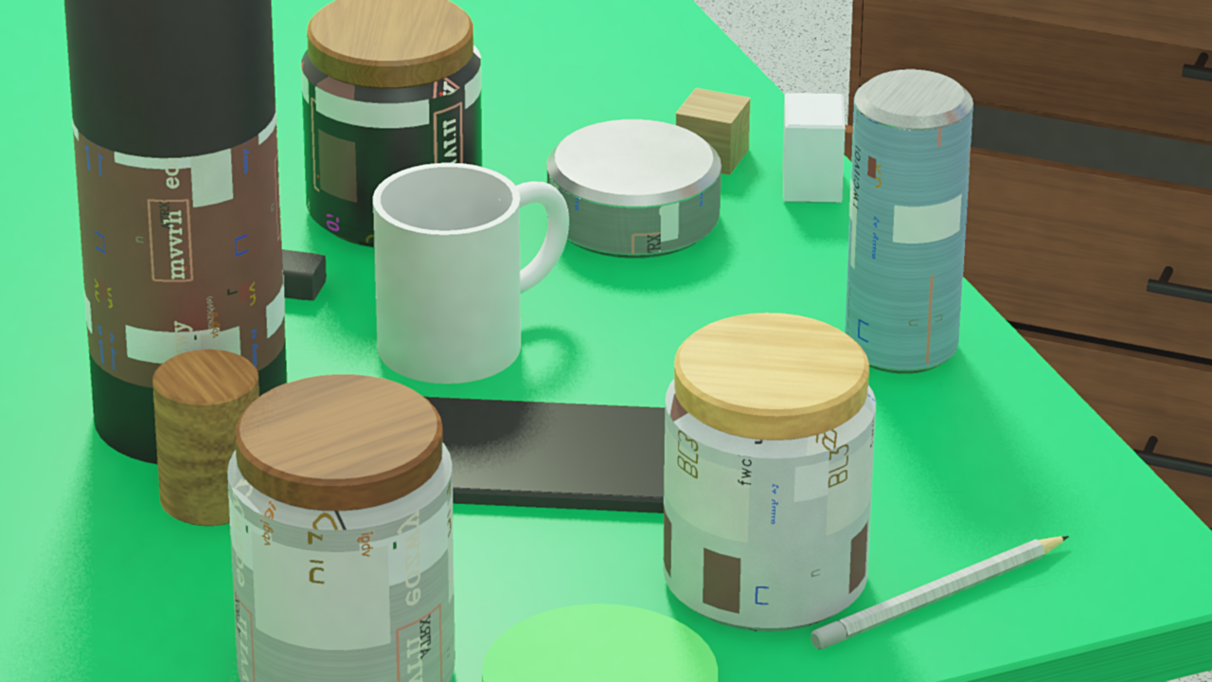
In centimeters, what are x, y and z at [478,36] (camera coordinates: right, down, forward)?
(-6.8, -16.2, 214.8)

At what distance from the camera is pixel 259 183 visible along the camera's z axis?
68.28 inches

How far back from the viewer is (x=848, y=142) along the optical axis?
3.376 m

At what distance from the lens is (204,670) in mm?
1652

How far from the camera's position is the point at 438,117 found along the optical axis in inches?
75.45

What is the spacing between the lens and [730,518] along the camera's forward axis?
1.645 m

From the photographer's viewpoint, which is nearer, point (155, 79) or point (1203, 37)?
point (155, 79)

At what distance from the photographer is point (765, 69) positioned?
4187 millimetres

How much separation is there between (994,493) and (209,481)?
34.3cm

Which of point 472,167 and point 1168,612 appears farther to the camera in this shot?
point 472,167

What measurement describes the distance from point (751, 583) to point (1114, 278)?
68.34 inches

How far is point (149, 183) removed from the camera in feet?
5.612

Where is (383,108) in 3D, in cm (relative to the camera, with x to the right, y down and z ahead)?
(-10.5, -11.0, 190.5)

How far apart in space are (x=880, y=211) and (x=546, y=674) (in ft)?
0.971

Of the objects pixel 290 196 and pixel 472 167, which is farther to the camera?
pixel 290 196

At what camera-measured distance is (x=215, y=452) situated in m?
1.722

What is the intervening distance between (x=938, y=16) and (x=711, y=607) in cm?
175.2

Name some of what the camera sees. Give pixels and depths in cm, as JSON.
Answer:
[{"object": "jar", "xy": [342, 534], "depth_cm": 156.1}]
